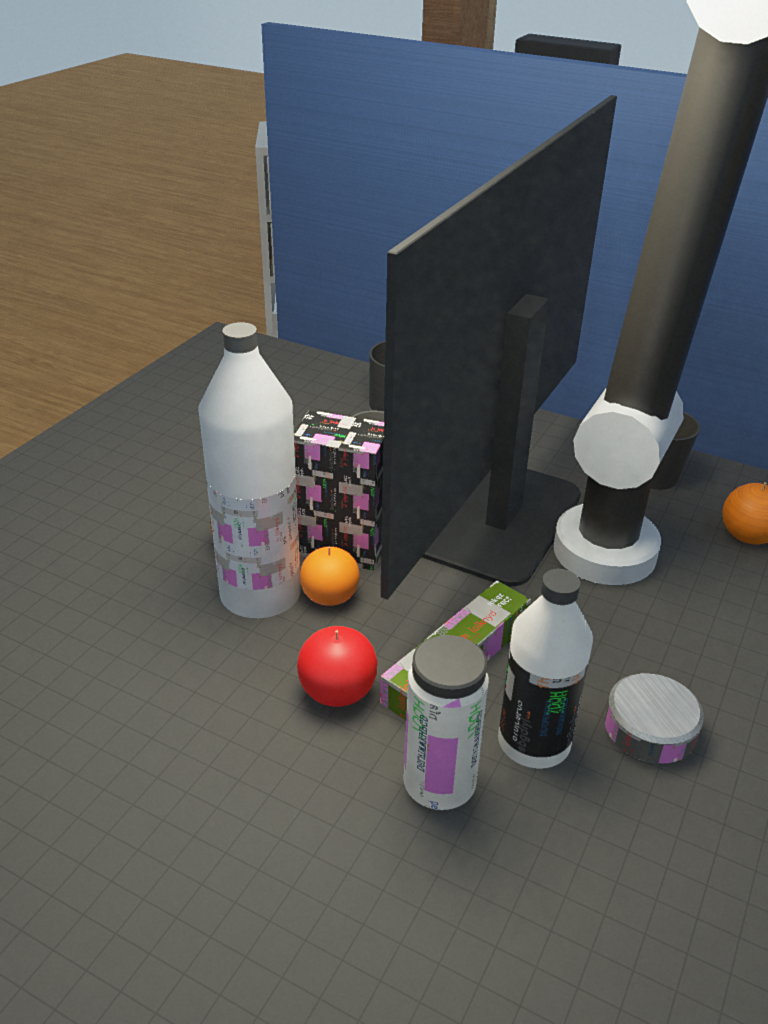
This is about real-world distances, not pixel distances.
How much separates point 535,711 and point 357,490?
0.317m

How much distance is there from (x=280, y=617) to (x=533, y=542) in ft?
1.007

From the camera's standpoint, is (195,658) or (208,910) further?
(195,658)

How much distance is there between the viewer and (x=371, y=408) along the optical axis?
4.429ft

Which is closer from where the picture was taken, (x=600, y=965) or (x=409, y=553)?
(x=600, y=965)

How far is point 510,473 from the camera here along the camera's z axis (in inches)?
41.94

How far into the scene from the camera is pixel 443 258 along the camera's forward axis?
77.7 cm

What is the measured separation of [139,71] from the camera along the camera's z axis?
234.20 inches

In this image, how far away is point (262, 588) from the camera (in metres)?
0.977

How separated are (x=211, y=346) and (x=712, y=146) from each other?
2.948 feet

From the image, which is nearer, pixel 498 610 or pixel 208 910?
pixel 208 910

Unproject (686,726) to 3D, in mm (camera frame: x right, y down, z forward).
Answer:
(270, 192, 848)

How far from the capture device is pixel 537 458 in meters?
1.256

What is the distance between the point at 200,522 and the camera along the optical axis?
1.132 meters

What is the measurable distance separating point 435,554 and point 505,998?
49.5cm

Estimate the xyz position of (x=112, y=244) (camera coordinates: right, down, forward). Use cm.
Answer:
(-104.1, -102.6, 363.9)

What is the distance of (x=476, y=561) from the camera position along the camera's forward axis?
106.7 centimetres
